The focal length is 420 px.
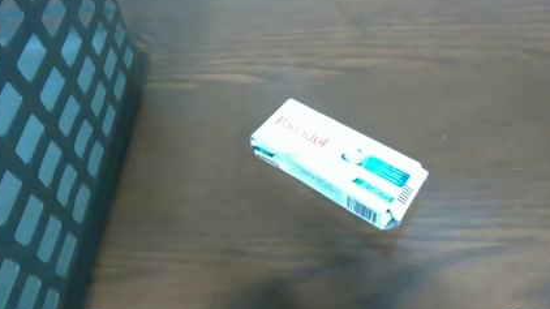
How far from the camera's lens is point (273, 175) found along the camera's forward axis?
0.336 meters

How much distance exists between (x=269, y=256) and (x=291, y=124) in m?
0.104

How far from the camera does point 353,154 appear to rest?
1.012 feet

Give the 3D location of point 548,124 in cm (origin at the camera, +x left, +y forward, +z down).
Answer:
(-22.3, 33.3, -2.5)

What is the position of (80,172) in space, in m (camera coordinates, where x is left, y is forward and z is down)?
(0.126, 0.281, 0.012)

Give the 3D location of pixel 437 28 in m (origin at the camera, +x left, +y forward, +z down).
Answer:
(-0.160, 0.415, -0.124)

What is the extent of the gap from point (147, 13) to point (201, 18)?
0.064 metres

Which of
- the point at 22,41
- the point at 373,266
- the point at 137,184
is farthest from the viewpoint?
the point at 137,184

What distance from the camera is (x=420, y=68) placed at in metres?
0.386

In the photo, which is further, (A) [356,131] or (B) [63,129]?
(A) [356,131]

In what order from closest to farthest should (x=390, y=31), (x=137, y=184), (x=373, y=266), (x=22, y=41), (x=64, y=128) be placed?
(x=22, y=41) → (x=64, y=128) → (x=373, y=266) → (x=137, y=184) → (x=390, y=31)

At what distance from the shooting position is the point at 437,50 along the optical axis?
1.302 ft

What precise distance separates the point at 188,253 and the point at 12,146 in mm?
135

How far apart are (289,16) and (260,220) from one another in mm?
239

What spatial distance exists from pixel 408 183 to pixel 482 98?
0.127 m

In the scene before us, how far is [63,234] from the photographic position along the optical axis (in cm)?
26.3

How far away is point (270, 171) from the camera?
1.110ft

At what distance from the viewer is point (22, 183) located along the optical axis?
0.727 feet

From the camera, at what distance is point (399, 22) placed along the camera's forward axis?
42.6 centimetres

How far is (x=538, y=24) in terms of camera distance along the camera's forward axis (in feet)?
1.318

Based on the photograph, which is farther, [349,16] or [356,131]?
[349,16]

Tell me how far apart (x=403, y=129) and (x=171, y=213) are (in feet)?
0.649
